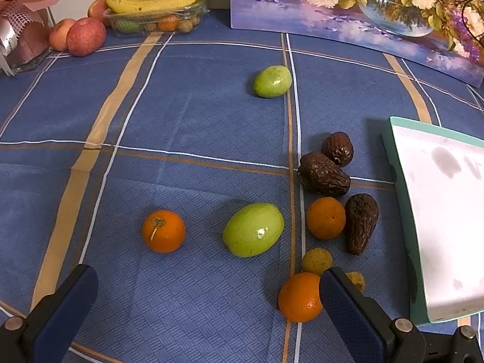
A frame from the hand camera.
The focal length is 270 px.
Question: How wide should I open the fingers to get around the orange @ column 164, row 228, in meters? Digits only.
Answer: 0.035

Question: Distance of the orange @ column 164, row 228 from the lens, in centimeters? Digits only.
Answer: 20.8

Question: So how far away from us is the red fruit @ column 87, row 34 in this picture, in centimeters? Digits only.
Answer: 37.6

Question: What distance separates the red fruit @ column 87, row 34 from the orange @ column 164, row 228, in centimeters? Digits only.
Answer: 38.5

